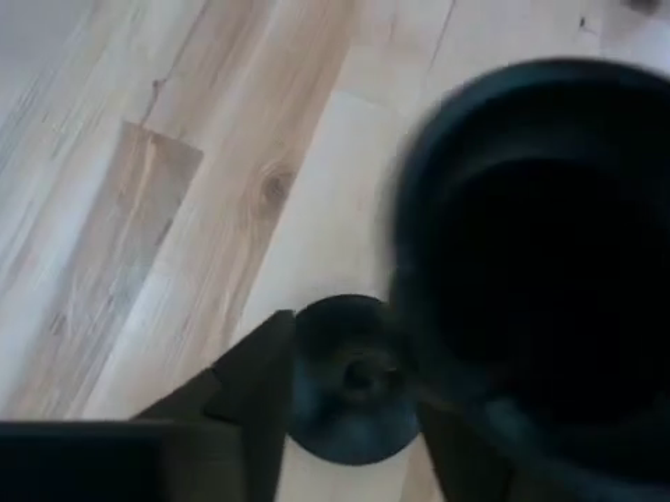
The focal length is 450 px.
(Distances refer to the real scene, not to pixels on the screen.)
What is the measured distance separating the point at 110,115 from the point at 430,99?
166mm

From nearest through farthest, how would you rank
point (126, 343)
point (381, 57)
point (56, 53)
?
point (126, 343) < point (56, 53) < point (381, 57)

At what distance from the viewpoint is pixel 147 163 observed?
0.21m

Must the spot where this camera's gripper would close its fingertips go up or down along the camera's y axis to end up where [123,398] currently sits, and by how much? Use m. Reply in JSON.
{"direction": "down", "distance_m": 0.041}

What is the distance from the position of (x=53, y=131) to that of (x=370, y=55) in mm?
166

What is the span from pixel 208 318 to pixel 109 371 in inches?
1.80

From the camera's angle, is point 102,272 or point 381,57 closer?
point 102,272

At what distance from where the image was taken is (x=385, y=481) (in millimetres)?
195

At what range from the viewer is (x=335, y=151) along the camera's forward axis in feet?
0.76

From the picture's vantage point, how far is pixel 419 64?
0.26 metres

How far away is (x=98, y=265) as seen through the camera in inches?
7.56

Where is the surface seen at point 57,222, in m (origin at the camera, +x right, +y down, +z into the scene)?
(-0.123, -0.013, 0.193)

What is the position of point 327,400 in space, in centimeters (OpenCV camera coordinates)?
(-0.3, 6.4, 19.1)

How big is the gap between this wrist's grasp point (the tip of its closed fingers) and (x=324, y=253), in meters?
0.11

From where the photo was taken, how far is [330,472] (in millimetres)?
191

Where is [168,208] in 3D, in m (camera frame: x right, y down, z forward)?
(-0.077, -0.020, 0.205)

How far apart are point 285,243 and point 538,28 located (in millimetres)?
209

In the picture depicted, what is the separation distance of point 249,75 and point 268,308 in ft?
0.40

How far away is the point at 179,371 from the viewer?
0.619ft

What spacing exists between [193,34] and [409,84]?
0.12 m

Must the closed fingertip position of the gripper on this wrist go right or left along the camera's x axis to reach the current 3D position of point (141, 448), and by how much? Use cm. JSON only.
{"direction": "left", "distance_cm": 1.9}

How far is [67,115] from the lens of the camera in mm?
206

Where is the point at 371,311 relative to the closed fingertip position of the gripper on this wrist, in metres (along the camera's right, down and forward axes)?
(0.012, 0.007, 0.096)

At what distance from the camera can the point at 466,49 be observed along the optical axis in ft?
0.87

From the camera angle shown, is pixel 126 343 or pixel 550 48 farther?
pixel 550 48

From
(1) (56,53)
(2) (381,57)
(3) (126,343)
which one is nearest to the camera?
(3) (126,343)

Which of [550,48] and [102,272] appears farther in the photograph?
[550,48]
